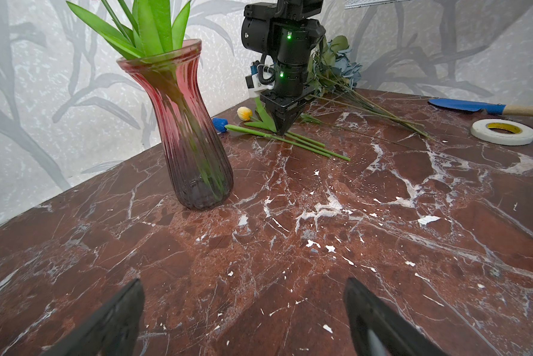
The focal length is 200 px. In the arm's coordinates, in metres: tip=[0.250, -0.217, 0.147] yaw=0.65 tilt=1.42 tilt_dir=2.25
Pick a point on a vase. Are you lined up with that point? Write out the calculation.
Vase: at (165, 73)
Where the gripper would land if lowered straight down: below the image
Gap right in the image ≈ -0.074 m
Gap up in the image ≈ 0.194 m
Image right, in the arm's axes = (cos(yaw), sin(yaw)) = (cos(0.65), sin(0.65)) = (0.796, 0.605)
Image up, in the arm's axes = (-sin(yaw), cos(yaw)) = (-0.605, 0.796)
Move = gap right × image right + gap up × image up = -0.074 × (0.796, 0.605) + 0.194 × (-0.605, 0.796) = (-0.176, 0.110) m
New position = tip + move = (0.250, -0.217) + (-0.176, 0.110) = (0.074, -0.107) m
Length of the move = √((-0.176)² + 0.110²) = 0.208 m
Lined up (within 0.02 m)? 0.208 ≥ 0.02, so no
